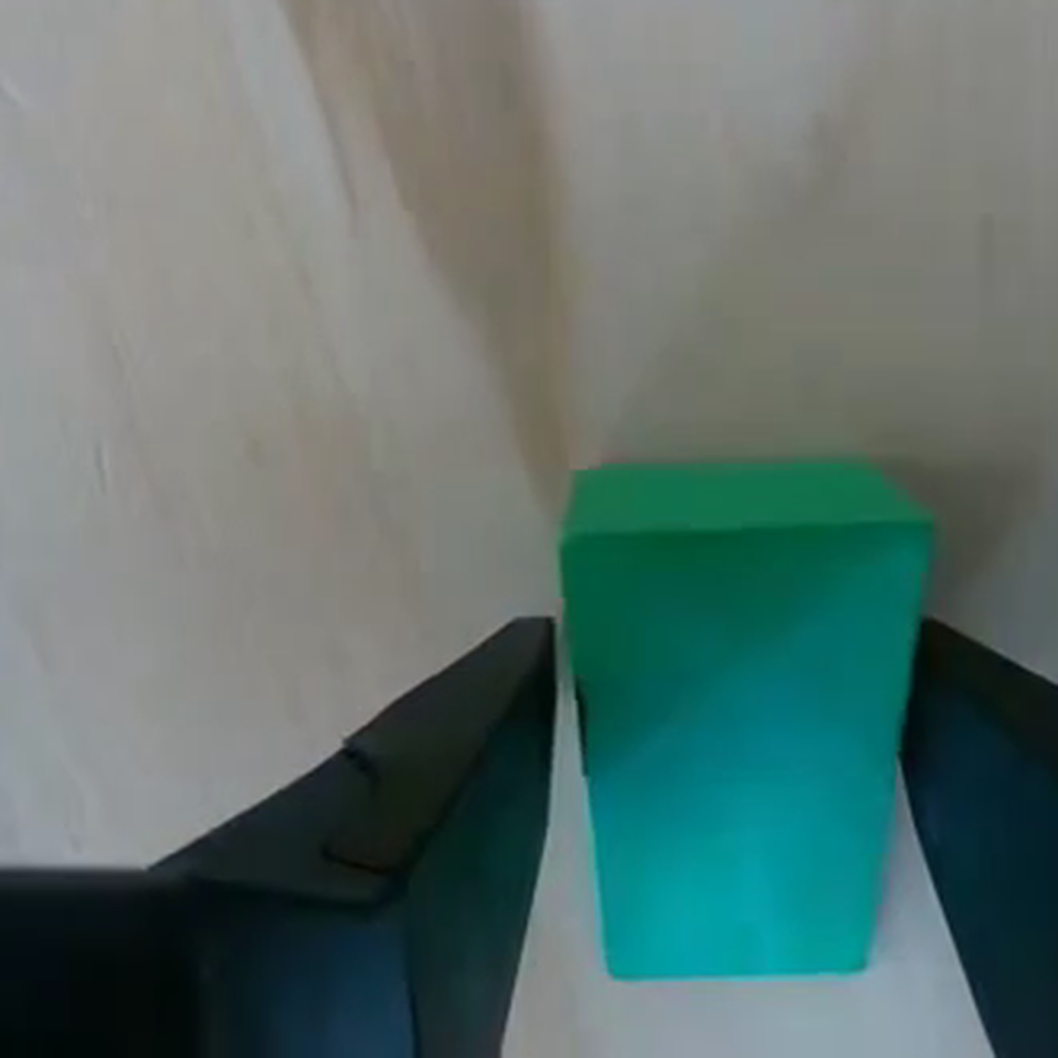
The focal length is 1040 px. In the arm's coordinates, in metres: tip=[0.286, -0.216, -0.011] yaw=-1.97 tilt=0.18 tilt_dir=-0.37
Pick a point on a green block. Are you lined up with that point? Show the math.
Green block: at (743, 704)
Going straight down, the gripper lands at: (741, 673)
Gap right in the image: about 0.000 m
Gap up in the image: about 0.001 m
Image right, in the arm's axes = (cos(yaw), sin(yaw)) = (cos(-1.97), sin(-1.97)) = (-0.389, -0.921)
Image up, in the arm's axes = (-sin(yaw), cos(yaw)) = (0.921, -0.389)
Move = gap right * image right + gap up * image up = 0.000 * (-0.389, -0.921) + 0.001 * (0.921, -0.389) = (0.001, 0.000) m
New position = tip + move = (0.286, -0.216) + (0.001, 0.000) = (0.287, -0.216) m
Length of the move = sqrt(0.001^2 + 0.000^2) = 0.001 m
Lined up (within 0.02 m)? 0.001 < 0.02, so yes
